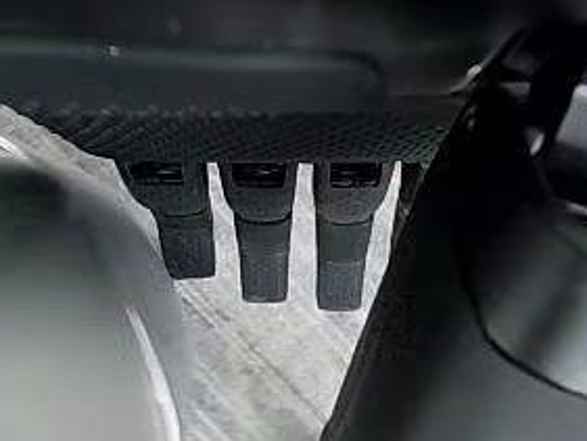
From the lens, point [448, 239] is about 6.1 centimeters away.
The camera's distance to point [278, 143] comes out to 9.0 centimeters.
The 3D distance between point [400, 421] and point [420, 368] comes to 0.7 centimeters.
Point [414, 97] is at a depth of 7.3 centimeters.
